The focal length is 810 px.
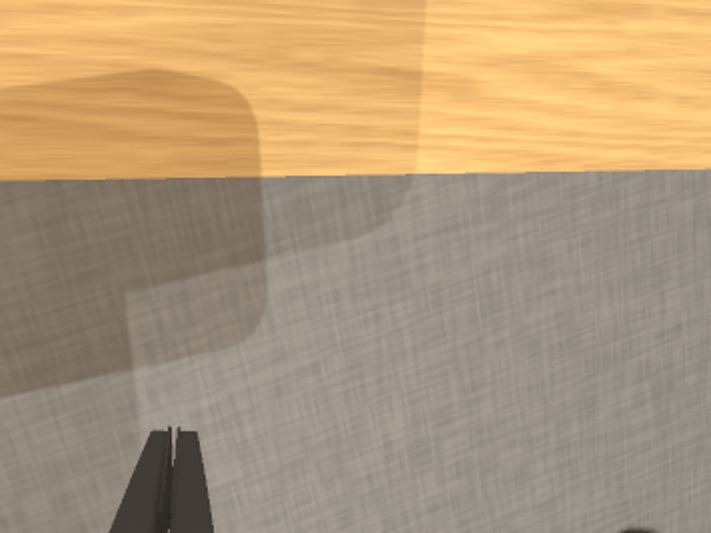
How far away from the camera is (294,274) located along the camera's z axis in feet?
0.61

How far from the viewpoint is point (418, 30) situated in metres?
0.18

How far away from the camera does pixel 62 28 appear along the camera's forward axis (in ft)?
0.48

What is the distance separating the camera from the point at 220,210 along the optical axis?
0.17m

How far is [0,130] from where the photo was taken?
148 millimetres

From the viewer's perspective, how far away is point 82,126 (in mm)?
154

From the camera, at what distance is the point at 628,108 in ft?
0.69

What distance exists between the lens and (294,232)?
0.18 meters

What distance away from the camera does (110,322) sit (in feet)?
0.56
